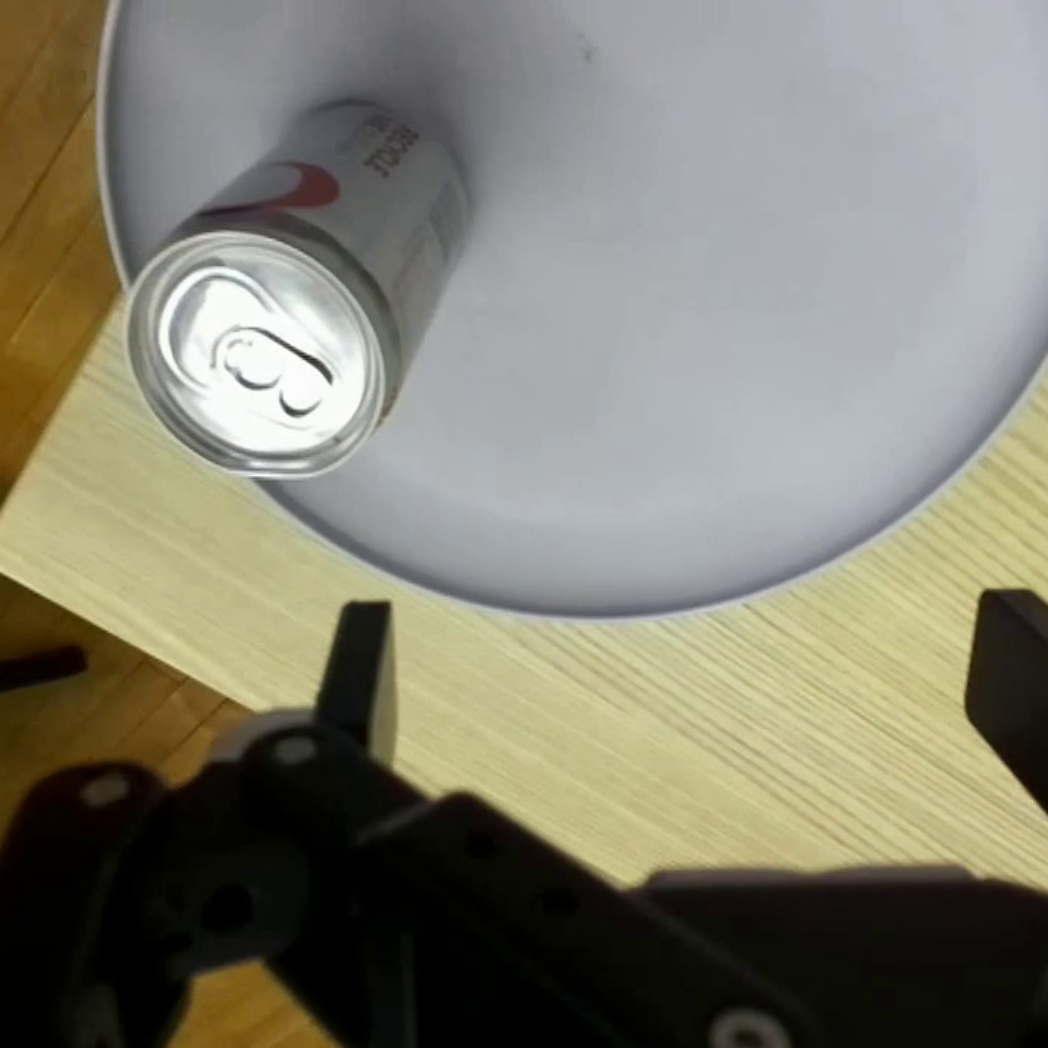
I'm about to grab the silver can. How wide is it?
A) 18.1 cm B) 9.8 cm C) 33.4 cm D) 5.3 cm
D) 5.3 cm
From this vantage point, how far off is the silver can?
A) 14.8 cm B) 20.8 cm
B) 20.8 cm
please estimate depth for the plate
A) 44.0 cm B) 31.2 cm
B) 31.2 cm
